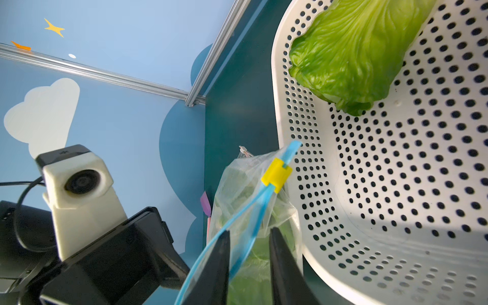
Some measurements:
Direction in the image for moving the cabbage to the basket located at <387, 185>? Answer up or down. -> down
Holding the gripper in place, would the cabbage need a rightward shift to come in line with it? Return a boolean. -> false
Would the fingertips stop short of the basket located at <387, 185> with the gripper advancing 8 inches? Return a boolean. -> false
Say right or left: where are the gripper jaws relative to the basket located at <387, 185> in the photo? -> left
